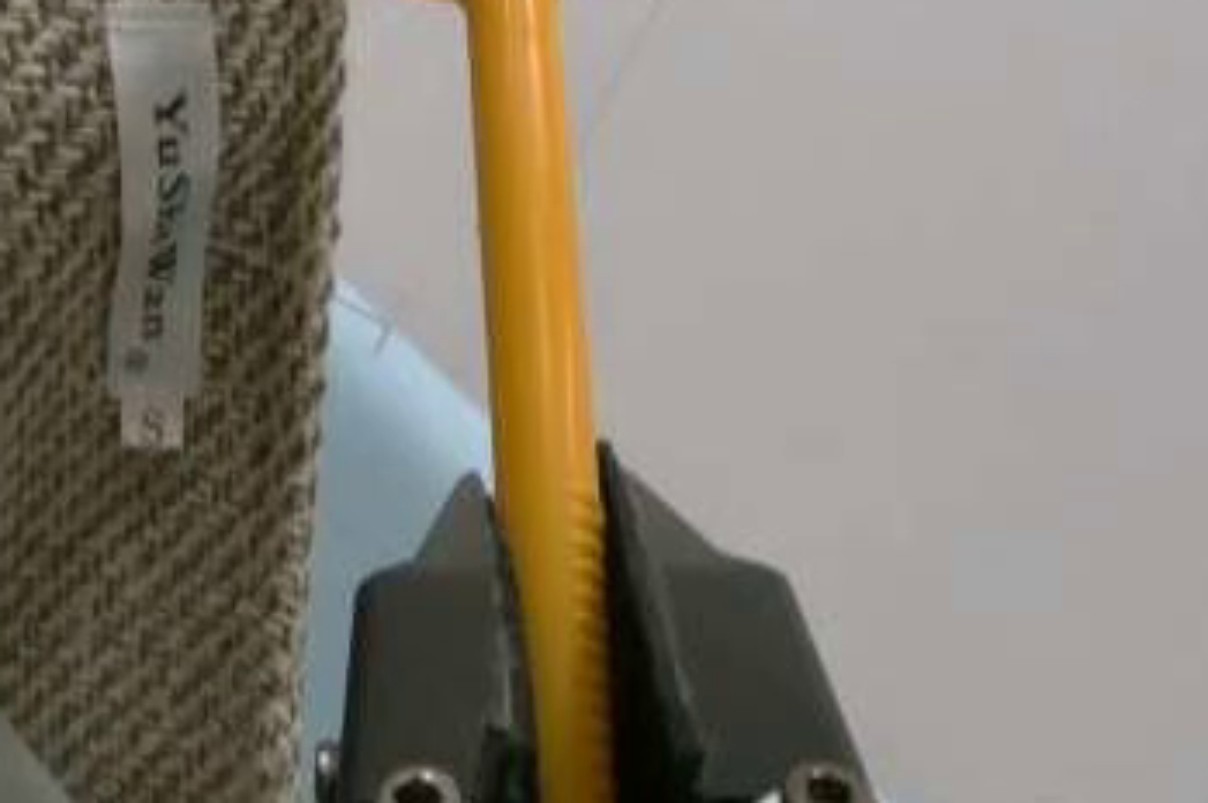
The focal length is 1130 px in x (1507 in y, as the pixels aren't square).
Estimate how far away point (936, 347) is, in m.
0.657
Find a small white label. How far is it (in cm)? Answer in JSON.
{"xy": [157, 36], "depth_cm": 15.2}
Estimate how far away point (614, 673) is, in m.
0.117
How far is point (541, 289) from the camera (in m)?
0.124
